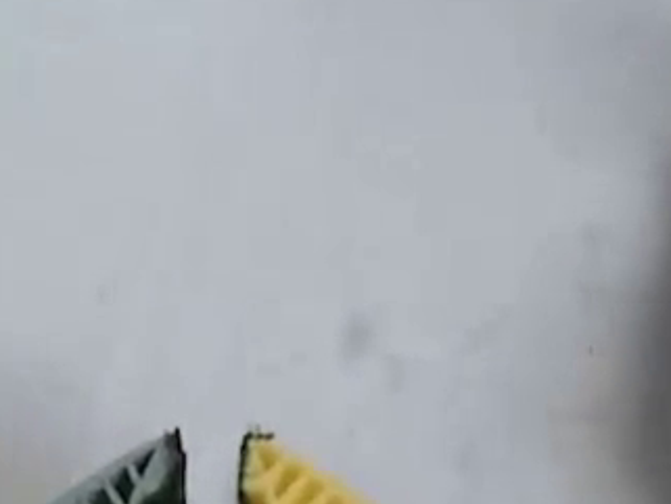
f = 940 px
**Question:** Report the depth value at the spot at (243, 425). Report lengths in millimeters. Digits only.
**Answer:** 211

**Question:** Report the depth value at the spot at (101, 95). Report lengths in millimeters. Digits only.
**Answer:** 272

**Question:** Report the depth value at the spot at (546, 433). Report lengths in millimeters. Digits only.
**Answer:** 215

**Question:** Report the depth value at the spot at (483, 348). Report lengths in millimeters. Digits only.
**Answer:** 228

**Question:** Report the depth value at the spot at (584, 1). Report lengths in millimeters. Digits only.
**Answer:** 306

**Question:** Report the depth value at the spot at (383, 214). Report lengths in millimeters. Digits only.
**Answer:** 251

